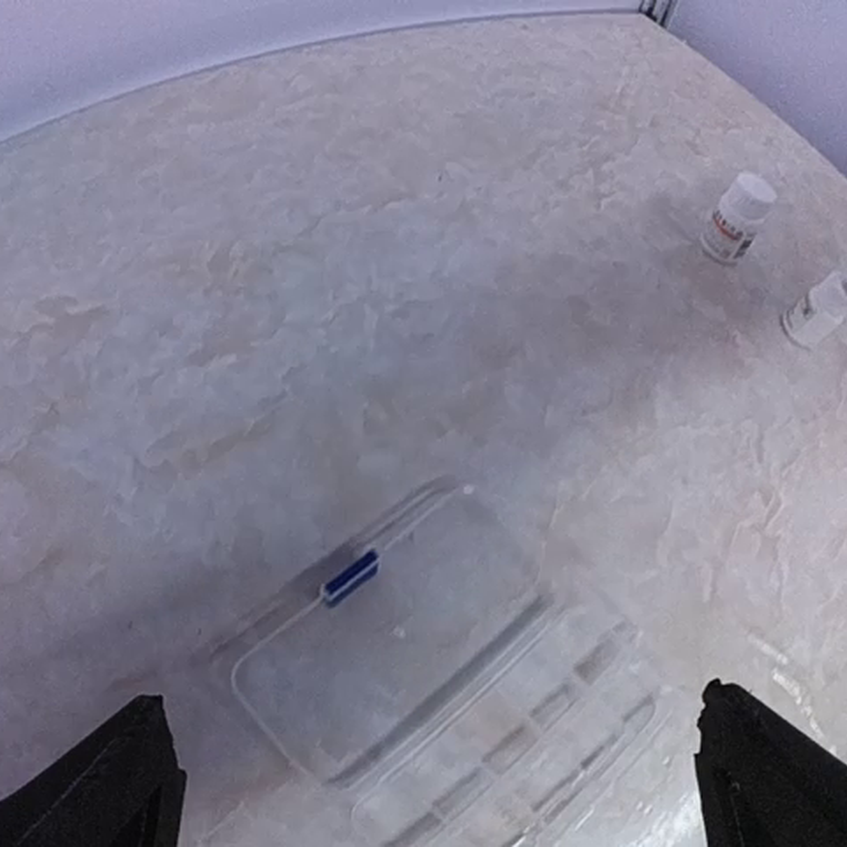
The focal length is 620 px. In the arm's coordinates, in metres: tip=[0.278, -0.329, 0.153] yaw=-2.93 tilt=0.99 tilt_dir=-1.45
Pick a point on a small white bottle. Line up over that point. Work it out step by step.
Small white bottle: pixel (742, 210)
Going straight down, the gripper lands at: (384, 746)
Error right in the picture ≈ 0.213 m
Error up in the picture ≈ 0.284 m
Picture right, in the arm's axes = (cos(yaw), sin(yaw)) = (cos(-2.93), sin(-2.93)) = (-0.978, -0.210)
Picture up, in the arm's axes = (-sin(yaw), cos(yaw)) = (0.210, -0.978)
Move = error right × picture right + error up × picture up = 0.213 × (-0.978, -0.210) + 0.284 × (0.210, -0.978) = (-0.149, -0.322) m
Goal = tip + move = (0.278, -0.329) + (-0.149, -0.322) = (0.129, -0.651) m
Length of the move = √((-0.149)² + (-0.322)²) = 0.355 m
Lined up before the move (within 0.02 m)? 0.355 ≥ 0.02, so no
